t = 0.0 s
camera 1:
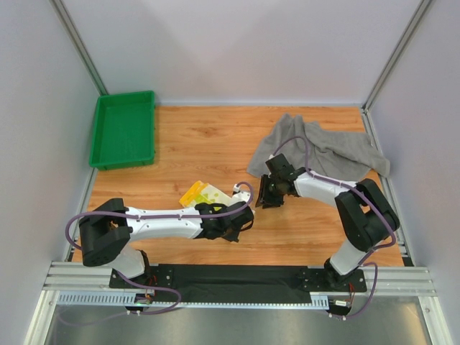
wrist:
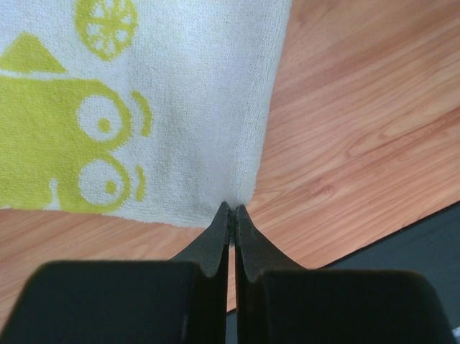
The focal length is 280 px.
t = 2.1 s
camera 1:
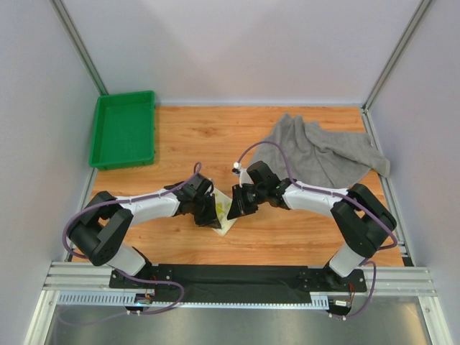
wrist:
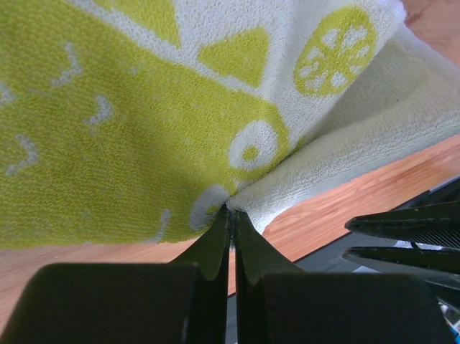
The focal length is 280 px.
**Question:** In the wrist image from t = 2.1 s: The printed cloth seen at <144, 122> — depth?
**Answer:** About 0.087m.

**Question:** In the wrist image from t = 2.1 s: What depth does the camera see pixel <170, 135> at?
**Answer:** Pixel <170, 135> sits about 0.094m away.

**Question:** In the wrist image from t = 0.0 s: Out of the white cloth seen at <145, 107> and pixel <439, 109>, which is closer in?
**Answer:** Going with the white cloth seen at <145, 107>.

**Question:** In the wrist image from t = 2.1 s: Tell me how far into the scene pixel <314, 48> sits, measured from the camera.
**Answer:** Estimated at 0.099m.

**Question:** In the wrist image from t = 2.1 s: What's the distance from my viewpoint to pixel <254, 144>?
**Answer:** It's 0.116m away.

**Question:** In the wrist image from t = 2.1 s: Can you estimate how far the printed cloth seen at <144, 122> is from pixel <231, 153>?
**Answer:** Straight line: 0.039m.

